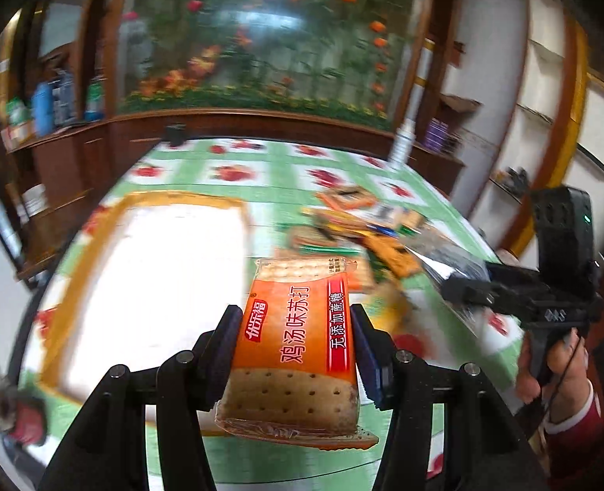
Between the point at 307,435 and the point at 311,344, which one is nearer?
the point at 307,435

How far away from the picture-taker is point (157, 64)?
0.806m

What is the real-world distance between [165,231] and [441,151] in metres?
1.635

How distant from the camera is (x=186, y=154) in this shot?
533mm

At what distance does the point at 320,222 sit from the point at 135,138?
1213mm

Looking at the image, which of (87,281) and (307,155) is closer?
(87,281)

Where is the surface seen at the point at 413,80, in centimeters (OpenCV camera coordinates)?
(68.2, -99.0, 109.0)

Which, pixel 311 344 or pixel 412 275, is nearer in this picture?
pixel 311 344

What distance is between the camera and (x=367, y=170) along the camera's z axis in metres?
0.625

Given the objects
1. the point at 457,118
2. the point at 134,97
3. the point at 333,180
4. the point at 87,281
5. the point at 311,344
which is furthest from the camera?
the point at 457,118

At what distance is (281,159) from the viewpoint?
0.578m

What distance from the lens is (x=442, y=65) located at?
1.004m

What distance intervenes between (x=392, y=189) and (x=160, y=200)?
50.7 centimetres

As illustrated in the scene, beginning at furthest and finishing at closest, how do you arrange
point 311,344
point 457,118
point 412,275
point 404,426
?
point 457,118 → point 412,275 → point 311,344 → point 404,426

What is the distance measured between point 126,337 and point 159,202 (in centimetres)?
22.9

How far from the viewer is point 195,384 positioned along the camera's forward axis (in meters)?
0.064

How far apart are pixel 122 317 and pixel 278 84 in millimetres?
1268

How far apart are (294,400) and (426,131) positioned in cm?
166.3

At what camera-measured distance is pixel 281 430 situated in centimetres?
6.9

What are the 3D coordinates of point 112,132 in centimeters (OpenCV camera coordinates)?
(-101.0, -61.4, 89.1)

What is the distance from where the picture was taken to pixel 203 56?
2.813 ft

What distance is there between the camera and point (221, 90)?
1.008 metres

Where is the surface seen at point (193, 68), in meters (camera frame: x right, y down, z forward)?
(-0.534, -0.894, 0.881)
